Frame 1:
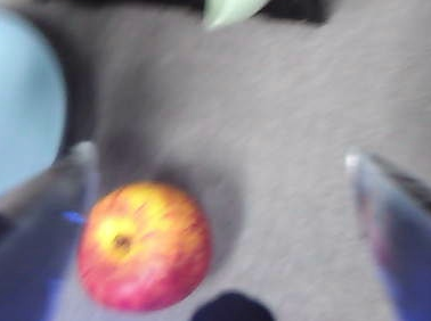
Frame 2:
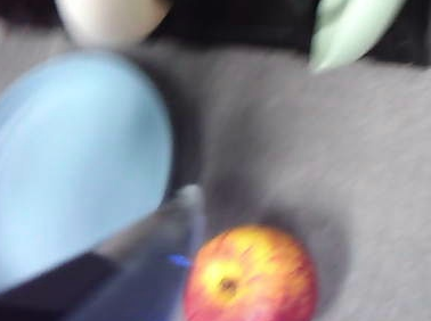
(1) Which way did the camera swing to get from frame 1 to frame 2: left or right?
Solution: left
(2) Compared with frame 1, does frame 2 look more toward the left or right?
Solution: left
